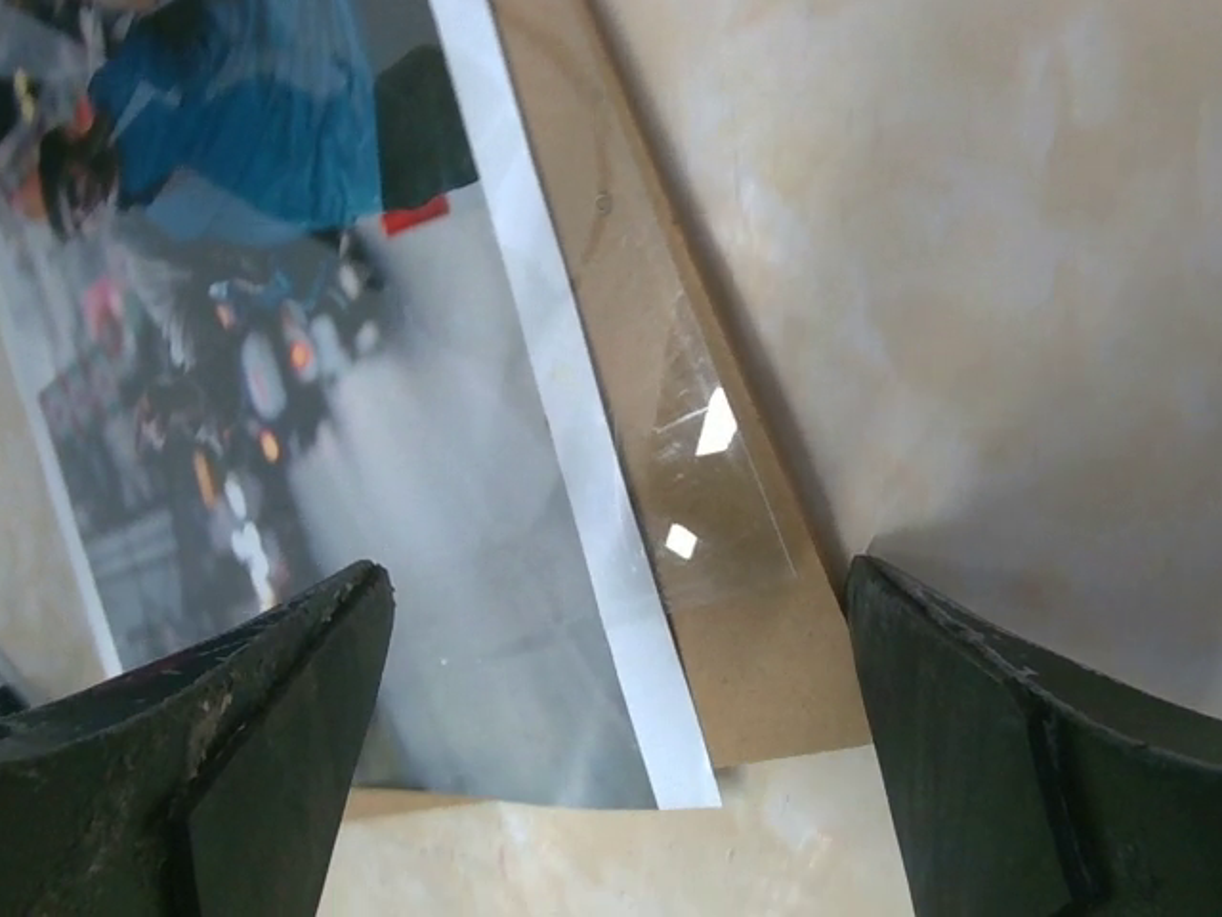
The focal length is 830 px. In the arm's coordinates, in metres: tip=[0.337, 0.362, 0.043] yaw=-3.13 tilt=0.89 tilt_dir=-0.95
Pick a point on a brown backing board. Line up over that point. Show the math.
Brown backing board: at (762, 639)
Where the gripper would land: (687, 549)
Error right in the picture: about 0.017 m
Error up in the picture: about -0.016 m
Picture right, in the arm's axes = (cos(yaw), sin(yaw)) = (cos(-3.13), sin(-3.13)) = (-1.000, -0.012)
Picture up, in the arm's axes = (-sin(yaw), cos(yaw)) = (0.012, -1.000)
Move = error right * picture right + error up * picture up = 0.017 * (-1.000, -0.012) + (-0.016) * (0.012, -1.000) = (-0.017, 0.016) m
Target = tip + move = (0.337, 0.362) + (-0.017, 0.016) = (0.320, 0.378) m
Distance to move = sqrt((-0.017)^2 + 0.016^2) = 0.023 m
Lined up already (within 0.02 m)? 0.023 >= 0.02, so no
